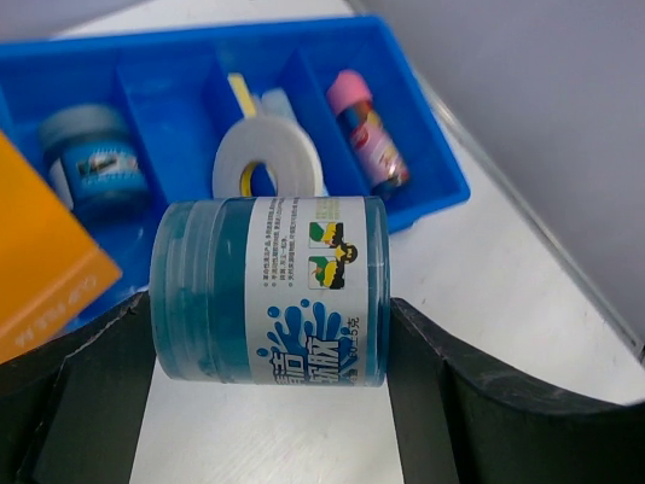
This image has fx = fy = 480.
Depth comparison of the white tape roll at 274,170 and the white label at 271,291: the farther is the white tape roll.
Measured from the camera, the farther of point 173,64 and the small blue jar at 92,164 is point 173,64.
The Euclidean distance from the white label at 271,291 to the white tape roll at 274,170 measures 10 in.
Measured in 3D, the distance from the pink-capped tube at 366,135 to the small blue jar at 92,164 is 10 in.
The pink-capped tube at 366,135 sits 18 in from the camera.
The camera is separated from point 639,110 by 20 in.
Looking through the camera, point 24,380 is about 3 in away.
